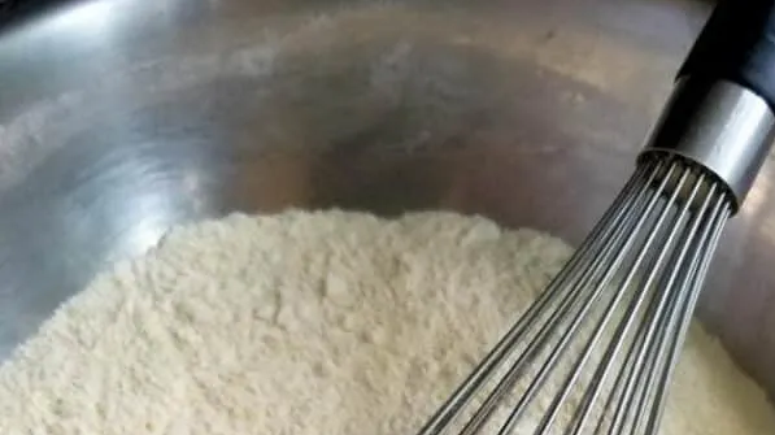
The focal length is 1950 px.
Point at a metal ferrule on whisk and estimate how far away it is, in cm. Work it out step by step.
Location: (717, 131)
Endpoints: (662, 112), (769, 151)
Apparent span = √((769 - 662)² + (151 - 112)²) = 114 px
True span ≈ 2.4 cm
Distance = focal length × true span / apparent span = 1950 × 2.4 / 114 = 41.1 cm
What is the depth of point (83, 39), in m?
0.487
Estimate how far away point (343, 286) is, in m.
0.512
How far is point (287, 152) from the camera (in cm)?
53.4
